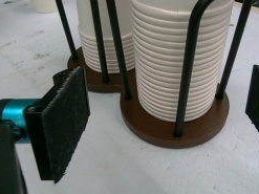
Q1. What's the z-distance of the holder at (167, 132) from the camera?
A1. About 19.5 centimetres.

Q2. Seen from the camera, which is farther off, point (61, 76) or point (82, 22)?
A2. Point (82, 22) sits farther back.

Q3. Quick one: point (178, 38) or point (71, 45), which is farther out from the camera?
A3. That's point (71, 45).

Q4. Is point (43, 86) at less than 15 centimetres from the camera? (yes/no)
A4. No.

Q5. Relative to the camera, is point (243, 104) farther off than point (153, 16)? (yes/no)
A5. Yes.

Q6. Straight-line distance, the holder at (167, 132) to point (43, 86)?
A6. It's about 15.9 centimetres.

